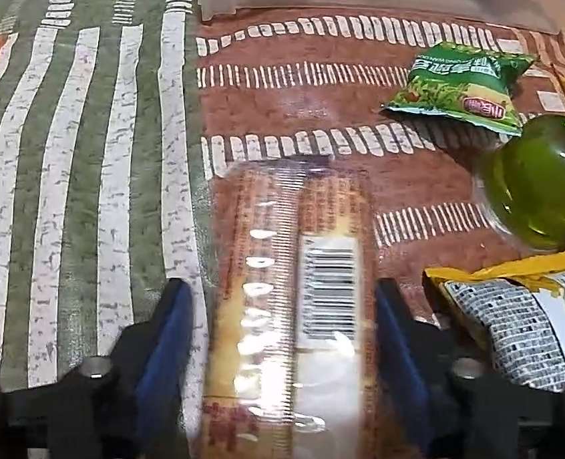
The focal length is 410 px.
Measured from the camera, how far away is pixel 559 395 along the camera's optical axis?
66 mm

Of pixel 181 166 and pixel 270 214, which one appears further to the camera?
pixel 181 166

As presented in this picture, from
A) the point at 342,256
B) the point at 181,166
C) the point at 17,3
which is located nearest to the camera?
the point at 342,256

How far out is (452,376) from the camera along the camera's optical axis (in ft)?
0.243

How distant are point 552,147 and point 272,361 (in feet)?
0.386

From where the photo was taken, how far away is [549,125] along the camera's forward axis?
0.408 feet

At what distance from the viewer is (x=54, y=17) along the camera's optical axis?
0.579 feet

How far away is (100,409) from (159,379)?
17 mm

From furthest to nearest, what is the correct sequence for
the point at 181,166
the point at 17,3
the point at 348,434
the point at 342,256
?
the point at 17,3
the point at 181,166
the point at 342,256
the point at 348,434

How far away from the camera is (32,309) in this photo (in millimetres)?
110

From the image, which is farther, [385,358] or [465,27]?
[465,27]

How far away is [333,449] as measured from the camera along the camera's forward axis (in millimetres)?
83

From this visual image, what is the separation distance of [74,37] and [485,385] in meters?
0.221

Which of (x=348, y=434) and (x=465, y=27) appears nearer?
(x=348, y=434)

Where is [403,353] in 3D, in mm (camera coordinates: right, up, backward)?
(26, -28, -84)

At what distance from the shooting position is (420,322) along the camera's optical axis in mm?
94

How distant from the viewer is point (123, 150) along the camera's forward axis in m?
0.146

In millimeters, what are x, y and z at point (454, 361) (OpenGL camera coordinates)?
(36, -29, -80)

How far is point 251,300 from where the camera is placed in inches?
4.01

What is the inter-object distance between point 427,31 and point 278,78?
3.86 inches

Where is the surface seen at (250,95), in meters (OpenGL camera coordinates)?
(-0.013, 0.053, -0.156)

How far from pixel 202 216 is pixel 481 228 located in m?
0.100
